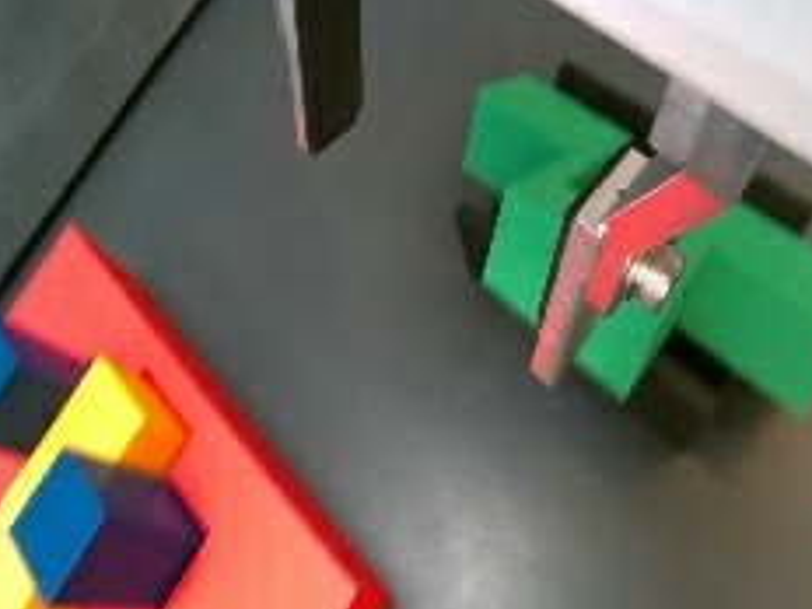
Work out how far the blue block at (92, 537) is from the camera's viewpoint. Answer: 7.2 in
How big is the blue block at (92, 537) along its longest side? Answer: 2.5 in
